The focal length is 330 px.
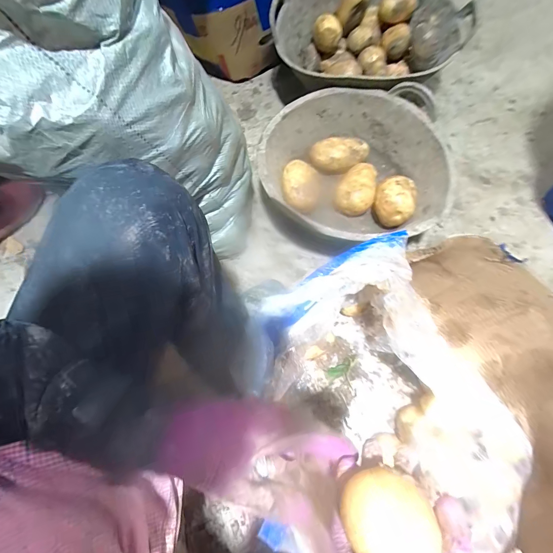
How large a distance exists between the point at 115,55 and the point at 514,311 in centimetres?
63.9

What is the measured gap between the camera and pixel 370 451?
10.20 inches

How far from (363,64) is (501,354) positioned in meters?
0.712

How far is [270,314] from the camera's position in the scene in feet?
1.361

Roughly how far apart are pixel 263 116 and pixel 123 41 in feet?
1.770

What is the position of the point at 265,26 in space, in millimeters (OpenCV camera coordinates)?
(-27, -603, 787)

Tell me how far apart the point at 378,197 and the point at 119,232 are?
57.8cm

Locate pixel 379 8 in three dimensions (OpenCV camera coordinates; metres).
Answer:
(0.254, -0.660, 0.805)

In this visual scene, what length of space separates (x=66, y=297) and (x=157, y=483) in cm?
22.9

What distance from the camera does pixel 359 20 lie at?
83.7 centimetres

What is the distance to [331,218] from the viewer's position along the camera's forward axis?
73.6 centimetres

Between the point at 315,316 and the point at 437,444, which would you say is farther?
the point at 437,444

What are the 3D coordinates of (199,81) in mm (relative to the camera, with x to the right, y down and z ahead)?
(-112, -283, 473)

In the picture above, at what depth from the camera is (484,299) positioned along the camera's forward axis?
1.767ft

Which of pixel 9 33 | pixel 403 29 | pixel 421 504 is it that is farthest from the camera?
pixel 403 29

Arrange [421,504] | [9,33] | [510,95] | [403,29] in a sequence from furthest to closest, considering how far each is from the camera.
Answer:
[510,95], [403,29], [9,33], [421,504]

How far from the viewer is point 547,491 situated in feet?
1.616

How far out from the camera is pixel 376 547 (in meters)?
0.203

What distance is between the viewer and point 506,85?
91.8cm

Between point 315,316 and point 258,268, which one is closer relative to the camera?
point 315,316

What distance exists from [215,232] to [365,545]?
1.795 feet

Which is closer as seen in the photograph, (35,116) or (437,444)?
(35,116)

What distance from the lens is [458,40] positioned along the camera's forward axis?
2.529ft
